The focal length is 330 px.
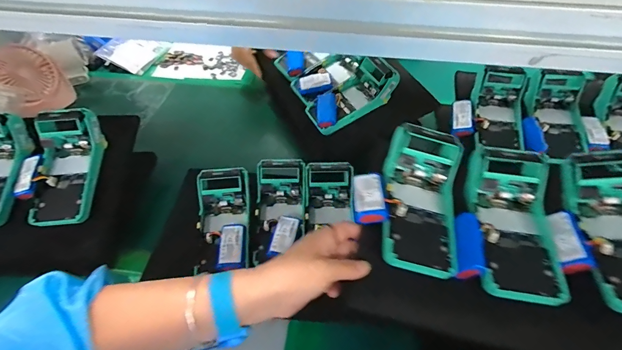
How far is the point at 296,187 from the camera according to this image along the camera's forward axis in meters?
0.540

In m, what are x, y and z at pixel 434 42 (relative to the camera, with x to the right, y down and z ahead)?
(0.085, -0.092, 0.231)

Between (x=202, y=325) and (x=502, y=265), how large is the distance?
0.302m

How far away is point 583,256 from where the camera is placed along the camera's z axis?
332 millimetres

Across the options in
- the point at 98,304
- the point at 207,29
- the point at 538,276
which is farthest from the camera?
the point at 538,276

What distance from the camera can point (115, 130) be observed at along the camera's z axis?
0.536 metres

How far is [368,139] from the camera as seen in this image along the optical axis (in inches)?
29.42

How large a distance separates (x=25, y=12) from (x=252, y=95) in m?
0.568

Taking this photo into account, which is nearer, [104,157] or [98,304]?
[98,304]

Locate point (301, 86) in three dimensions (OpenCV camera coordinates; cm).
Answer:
(-1.9, -17.2, 65.2)

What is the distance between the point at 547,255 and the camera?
35.2 cm

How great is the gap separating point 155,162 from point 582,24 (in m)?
0.621

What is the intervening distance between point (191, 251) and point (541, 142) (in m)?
0.594

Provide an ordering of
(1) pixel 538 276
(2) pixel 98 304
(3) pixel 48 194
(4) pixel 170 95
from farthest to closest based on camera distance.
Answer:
(4) pixel 170 95 > (3) pixel 48 194 > (1) pixel 538 276 > (2) pixel 98 304

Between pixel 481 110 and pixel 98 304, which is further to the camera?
pixel 481 110

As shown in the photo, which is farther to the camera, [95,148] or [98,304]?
[95,148]

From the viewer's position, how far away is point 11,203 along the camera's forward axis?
1.550 ft

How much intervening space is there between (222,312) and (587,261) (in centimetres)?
35.8

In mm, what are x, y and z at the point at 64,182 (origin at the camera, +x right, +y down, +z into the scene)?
(-364, 12, 493)

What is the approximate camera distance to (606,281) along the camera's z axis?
32.0 cm

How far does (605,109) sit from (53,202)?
0.908 meters

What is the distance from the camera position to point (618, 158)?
36.1cm

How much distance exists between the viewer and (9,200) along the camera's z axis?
472 mm
